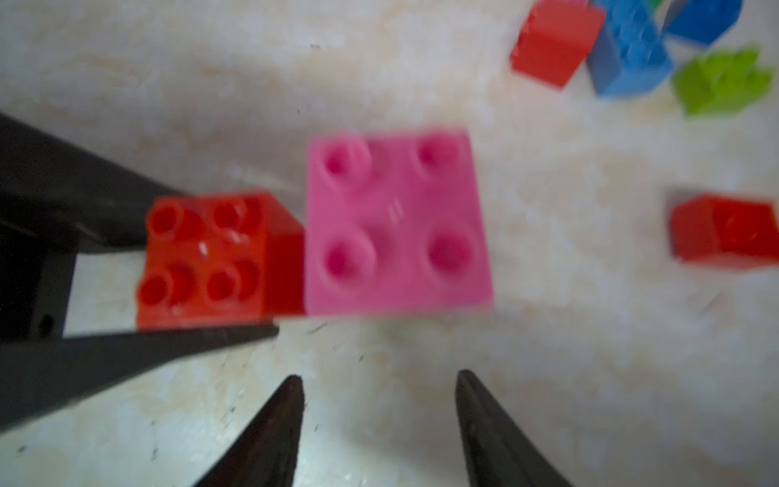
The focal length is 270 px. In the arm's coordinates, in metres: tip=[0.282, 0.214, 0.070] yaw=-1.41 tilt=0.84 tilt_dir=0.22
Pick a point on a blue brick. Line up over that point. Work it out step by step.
Blue brick: at (699, 21)
Going straight down, the gripper lands at: (388, 375)
Gap right in the picture ≈ 0.217 m
Gap up in the picture ≈ 0.209 m
Picture right, in the arm's axes = (cos(yaw), sin(yaw)) = (cos(-1.41), sin(-1.41)) = (0.160, -0.987)
Picture up, in the arm's axes = (-sin(yaw), cos(yaw)) = (0.987, 0.160)
Move = gap right × picture right + gap up × picture up = 0.217 × (0.160, -0.987) + 0.209 × (0.987, 0.160) = (0.241, -0.181) m
New position = tip + move = (0.282, 0.214) + (0.241, -0.181) = (0.523, 0.033) m
Length of the move = √(0.241² + (-0.181)²) = 0.301 m
Lined up to begin with (within 0.02 m)? 0.301 ≥ 0.02, so no
